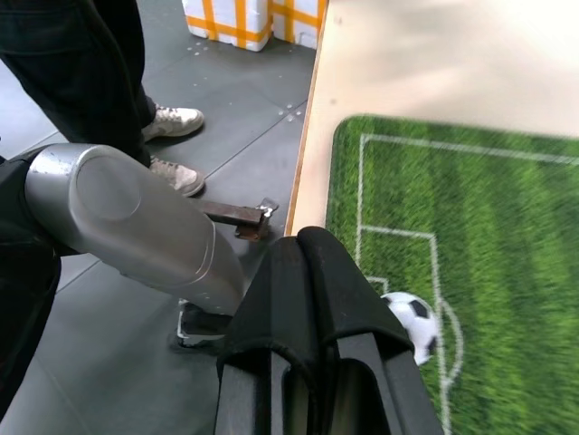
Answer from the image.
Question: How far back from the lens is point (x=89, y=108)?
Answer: 608 millimetres

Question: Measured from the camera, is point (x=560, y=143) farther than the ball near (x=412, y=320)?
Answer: yes

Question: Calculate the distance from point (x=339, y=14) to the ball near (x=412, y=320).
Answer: 201 millimetres

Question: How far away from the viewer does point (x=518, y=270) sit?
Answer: 145 millimetres

